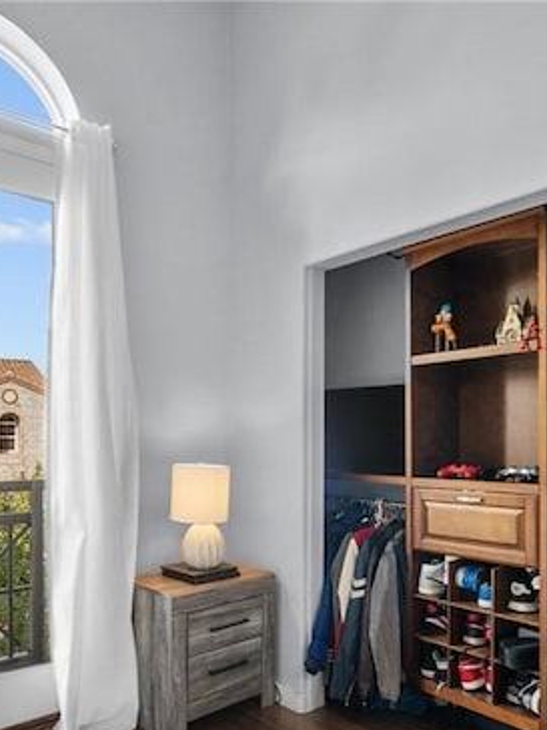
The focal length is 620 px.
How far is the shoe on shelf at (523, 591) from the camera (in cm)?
248.4
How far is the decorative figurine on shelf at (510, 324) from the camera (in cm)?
254.7
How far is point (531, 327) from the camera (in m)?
2.406
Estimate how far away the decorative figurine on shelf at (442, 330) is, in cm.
280.8
